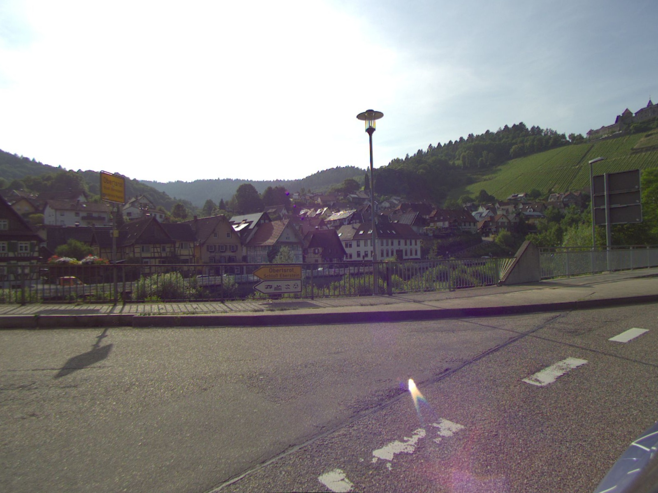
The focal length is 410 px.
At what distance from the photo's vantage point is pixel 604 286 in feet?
40.3

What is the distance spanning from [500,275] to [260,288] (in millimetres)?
8123

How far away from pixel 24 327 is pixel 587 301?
12.0m

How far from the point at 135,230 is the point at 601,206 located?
64.4 m

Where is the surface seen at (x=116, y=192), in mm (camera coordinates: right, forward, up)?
(-5051, 9522, 1238)

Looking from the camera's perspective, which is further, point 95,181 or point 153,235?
point 153,235

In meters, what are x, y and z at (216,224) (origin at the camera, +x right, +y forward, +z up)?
(-20.93, 75.23, 3.98)

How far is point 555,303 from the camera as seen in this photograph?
31.1 ft

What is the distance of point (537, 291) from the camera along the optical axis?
10805 mm

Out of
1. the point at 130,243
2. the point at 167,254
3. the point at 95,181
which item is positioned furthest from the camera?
the point at 167,254

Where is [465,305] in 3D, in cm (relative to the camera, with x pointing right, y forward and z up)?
(297, 900, -123)

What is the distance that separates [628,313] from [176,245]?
67497 mm

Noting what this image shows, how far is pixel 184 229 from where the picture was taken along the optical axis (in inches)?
2787

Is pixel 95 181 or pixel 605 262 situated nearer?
pixel 95 181

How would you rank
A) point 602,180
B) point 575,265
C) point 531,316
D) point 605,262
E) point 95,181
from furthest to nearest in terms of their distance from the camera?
point 602,180, point 605,262, point 575,265, point 95,181, point 531,316

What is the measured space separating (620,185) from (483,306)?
15.2 m

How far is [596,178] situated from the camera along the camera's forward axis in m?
18.7

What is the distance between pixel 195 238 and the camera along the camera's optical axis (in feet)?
231

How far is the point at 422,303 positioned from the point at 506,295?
2777mm

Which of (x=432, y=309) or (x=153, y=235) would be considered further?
(x=153, y=235)

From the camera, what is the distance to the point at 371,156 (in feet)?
37.6

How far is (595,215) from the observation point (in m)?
18.7

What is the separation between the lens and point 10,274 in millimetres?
9176
